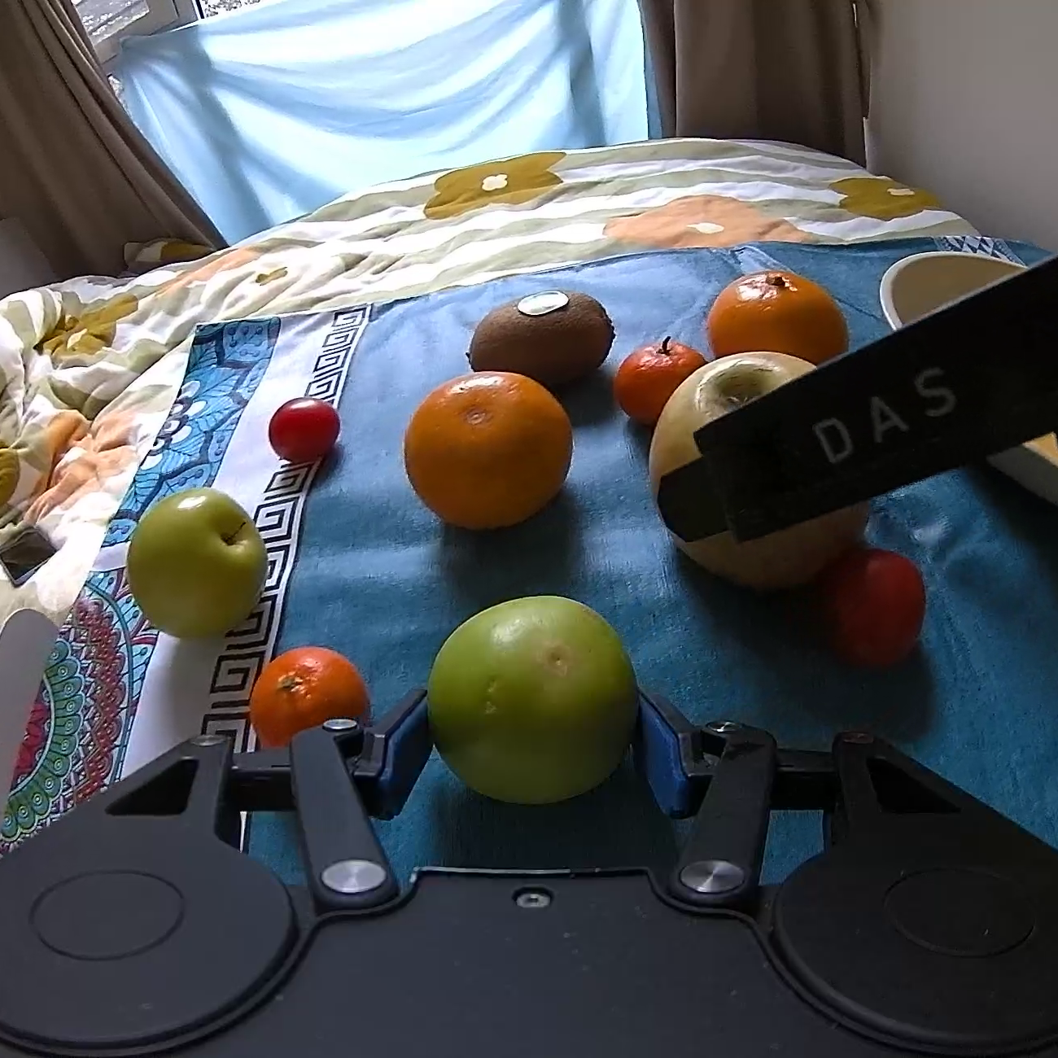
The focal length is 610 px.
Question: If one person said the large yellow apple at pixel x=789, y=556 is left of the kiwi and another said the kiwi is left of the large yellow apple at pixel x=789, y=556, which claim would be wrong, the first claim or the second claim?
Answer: The first claim

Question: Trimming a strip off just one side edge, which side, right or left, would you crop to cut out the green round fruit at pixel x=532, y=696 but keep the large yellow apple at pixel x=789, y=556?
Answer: Left

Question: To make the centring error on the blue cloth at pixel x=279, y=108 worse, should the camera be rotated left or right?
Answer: Right

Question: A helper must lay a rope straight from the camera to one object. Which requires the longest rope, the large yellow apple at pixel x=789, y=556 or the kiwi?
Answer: The kiwi

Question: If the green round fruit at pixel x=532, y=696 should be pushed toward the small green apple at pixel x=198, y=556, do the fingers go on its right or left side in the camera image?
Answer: Right

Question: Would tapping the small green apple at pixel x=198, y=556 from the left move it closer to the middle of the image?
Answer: Yes

